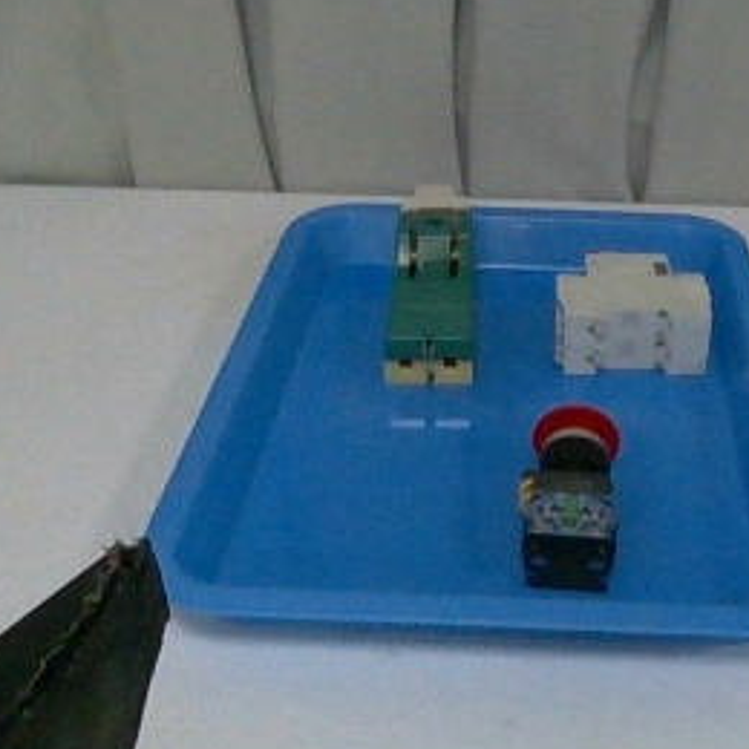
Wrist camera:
Any idea how wide the white terminal block is, in inches? Digits only.
3.0
